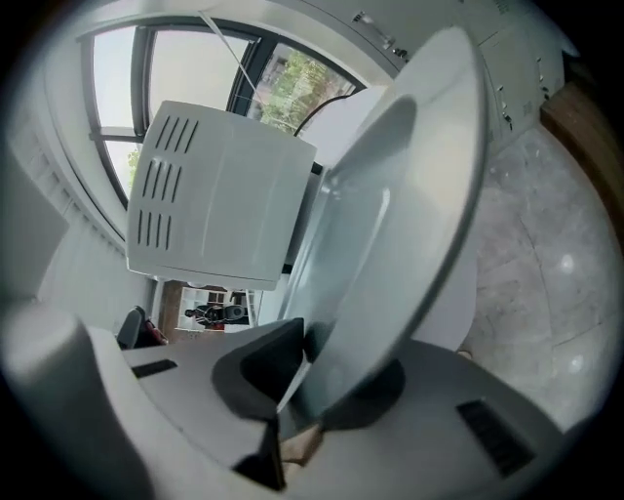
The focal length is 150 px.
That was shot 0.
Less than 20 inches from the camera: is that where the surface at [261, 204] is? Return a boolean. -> true
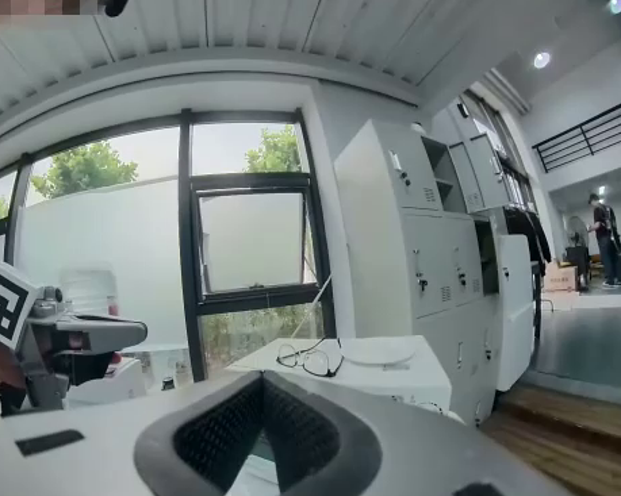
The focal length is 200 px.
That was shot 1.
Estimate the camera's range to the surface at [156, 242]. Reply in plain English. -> Measured from the camera, the surface at [156, 242] is 42.7 inches away.
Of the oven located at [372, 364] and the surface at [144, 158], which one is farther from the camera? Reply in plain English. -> Between the surface at [144, 158] and the oven located at [372, 364], the object deeper in the scene is the surface at [144, 158].
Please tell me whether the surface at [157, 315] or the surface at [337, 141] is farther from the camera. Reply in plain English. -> Depth comparison of the surface at [157, 315] and the surface at [337, 141]: the farther is the surface at [337, 141].
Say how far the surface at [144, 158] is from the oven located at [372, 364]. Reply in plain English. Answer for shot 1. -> The straight-line distance between the surface at [144, 158] and the oven located at [372, 364] is 71.5 inches.
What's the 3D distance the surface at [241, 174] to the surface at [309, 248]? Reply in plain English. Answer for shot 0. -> In the real scene, the surface at [241, 174] and the surface at [309, 248] are separated by 5.4 inches, point to point.
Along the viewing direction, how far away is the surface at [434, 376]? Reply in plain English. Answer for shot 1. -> The surface at [434, 376] lies at roughly 10.5 inches from the camera.
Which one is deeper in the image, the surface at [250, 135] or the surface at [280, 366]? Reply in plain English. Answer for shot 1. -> Of the surface at [280, 366] and the surface at [250, 135], the camera is farther from the surface at [250, 135].
